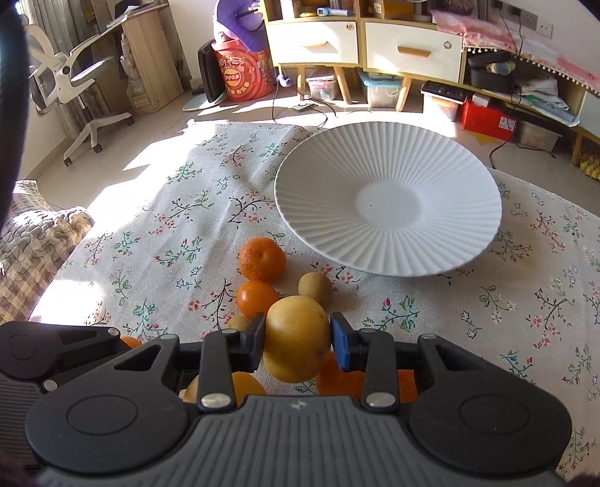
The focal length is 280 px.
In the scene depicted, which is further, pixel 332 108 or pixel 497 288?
pixel 332 108

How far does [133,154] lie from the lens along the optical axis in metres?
1.120

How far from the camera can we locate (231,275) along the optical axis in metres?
0.235

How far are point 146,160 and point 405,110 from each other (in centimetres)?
112.4

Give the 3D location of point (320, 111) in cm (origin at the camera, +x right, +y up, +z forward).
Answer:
(9.5, 58.6, 104.0)

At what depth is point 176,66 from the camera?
4.723ft

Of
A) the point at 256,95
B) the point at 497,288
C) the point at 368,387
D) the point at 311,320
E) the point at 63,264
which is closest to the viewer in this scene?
the point at 368,387

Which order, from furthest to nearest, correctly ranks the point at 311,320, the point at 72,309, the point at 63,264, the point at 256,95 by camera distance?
the point at 256,95
the point at 63,264
the point at 72,309
the point at 311,320

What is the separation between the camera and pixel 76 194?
104.0 centimetres

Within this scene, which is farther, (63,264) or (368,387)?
(63,264)

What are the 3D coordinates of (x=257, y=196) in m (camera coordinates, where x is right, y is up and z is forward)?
(-0.041, 0.058, 0.277)

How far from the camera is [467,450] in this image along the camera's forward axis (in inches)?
1.40

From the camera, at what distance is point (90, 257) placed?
0.878 ft

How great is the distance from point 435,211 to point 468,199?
3.5 centimetres

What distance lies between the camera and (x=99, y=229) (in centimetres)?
29.7

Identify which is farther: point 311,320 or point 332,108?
point 332,108

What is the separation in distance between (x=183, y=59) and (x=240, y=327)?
1891 mm

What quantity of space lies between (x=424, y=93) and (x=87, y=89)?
195.2 cm

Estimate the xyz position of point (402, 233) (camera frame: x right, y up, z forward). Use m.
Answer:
(0.090, 0.018, 0.229)

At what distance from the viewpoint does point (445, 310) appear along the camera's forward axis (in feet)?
0.613

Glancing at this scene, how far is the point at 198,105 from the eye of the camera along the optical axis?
1288mm

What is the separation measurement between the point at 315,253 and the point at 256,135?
224 millimetres

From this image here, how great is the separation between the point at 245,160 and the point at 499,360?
13.23 inches
